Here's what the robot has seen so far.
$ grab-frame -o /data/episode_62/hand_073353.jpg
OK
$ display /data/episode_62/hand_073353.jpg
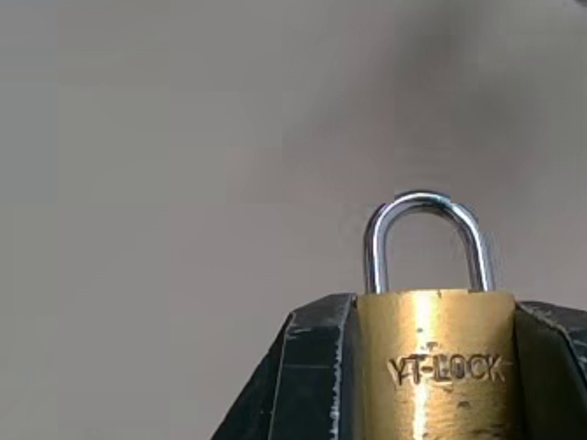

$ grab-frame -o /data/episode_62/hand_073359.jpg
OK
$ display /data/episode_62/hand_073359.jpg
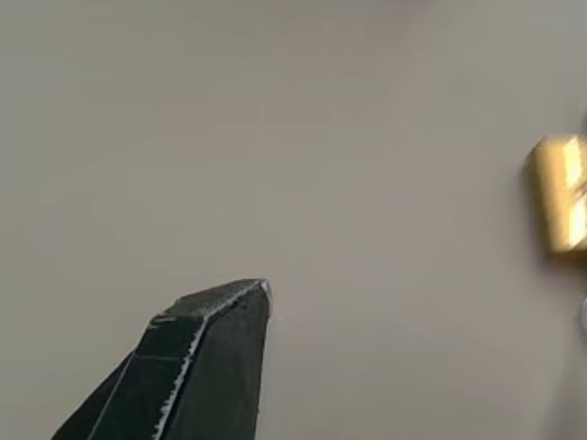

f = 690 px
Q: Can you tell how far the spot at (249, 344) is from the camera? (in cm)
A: 8.5 cm.
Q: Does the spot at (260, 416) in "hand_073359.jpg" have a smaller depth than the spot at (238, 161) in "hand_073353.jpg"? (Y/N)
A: Y.
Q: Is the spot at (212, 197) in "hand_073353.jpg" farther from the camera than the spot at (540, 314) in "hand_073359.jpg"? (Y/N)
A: Y.
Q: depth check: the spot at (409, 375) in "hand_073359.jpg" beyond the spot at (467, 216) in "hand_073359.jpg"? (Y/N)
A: N.
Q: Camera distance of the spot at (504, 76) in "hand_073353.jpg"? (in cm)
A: 21.0 cm.
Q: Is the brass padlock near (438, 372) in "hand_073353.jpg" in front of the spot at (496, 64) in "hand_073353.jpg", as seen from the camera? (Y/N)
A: Y.
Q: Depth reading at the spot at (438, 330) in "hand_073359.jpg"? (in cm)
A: 11.1 cm.
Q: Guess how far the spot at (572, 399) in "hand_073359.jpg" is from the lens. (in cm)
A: 11.1 cm.
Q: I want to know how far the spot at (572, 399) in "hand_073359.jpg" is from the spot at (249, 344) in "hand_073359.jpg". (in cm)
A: 6.0 cm.
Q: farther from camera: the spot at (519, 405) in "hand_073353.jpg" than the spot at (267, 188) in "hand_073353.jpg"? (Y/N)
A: N.
